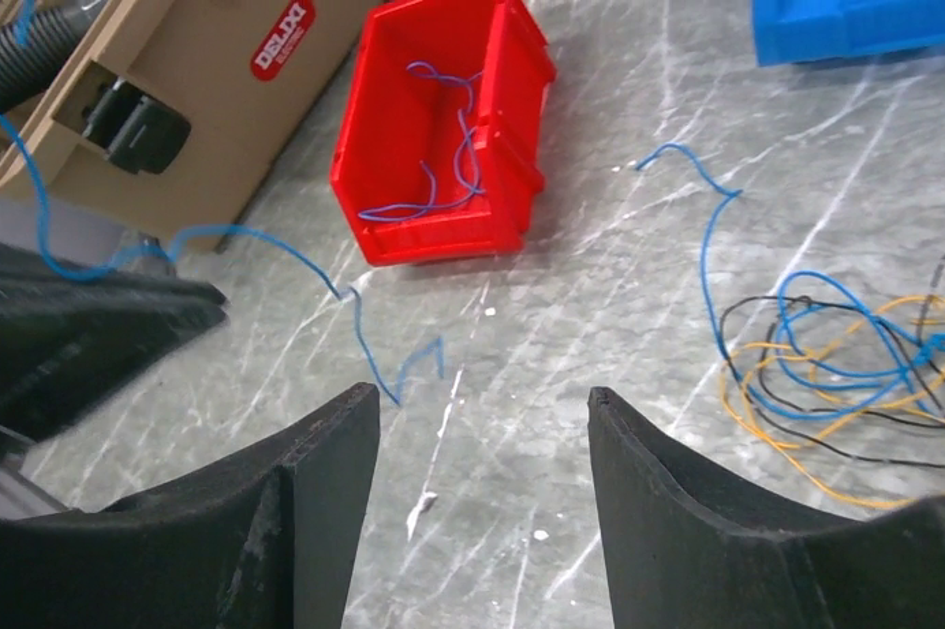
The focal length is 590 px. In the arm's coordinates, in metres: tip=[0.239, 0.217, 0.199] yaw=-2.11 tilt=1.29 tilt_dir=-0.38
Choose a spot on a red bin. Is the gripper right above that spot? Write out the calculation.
Red bin: pixel (402, 27)
Spot straight below the gripper: (676, 480)
Error right in the image ≈ -0.141 m
Error up in the image ≈ 0.316 m
Image right, in the arm's axes = (cos(yaw), sin(yaw)) = (cos(-2.11), sin(-2.11)) = (-0.513, -0.858)
Image up, in the arm's axes = (-sin(yaw), cos(yaw)) = (0.858, -0.513)
Move = error right * image right + error up * image up = -0.141 * (-0.513, -0.858) + 0.316 * (0.858, -0.513) = (0.343, -0.041) m
Target = tip + move = (0.239, 0.217) + (0.343, -0.041) = (0.582, 0.176) m
Length of the move = sqrt(0.343^2 + (-0.041)^2) = 0.345 m
Lined up (within 0.02 m)? 0.345 >= 0.02, so no
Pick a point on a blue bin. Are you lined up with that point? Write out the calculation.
Blue bin: pixel (809, 30)
Spot straight below the gripper: (676, 480)
Error right in the image ≈ 0.103 m
Error up in the image ≈ 0.208 m
Image right, in the arm's axes = (cos(yaw), sin(yaw)) = (cos(-2.11), sin(-2.11)) = (-0.513, -0.858)
Image up, in the arm's axes = (-sin(yaw), cos(yaw)) = (0.858, -0.513)
Move = error right * image right + error up * image up = 0.103 * (-0.513, -0.858) + 0.208 * (0.858, -0.513) = (0.126, -0.195) m
Target = tip + move = (0.239, 0.217) + (0.126, -0.195) = (0.365, 0.022) m
Length of the move = sqrt(0.126^2 + (-0.195)^2) = 0.232 m
Lined up (within 0.02 m)? 0.232 >= 0.02, so no
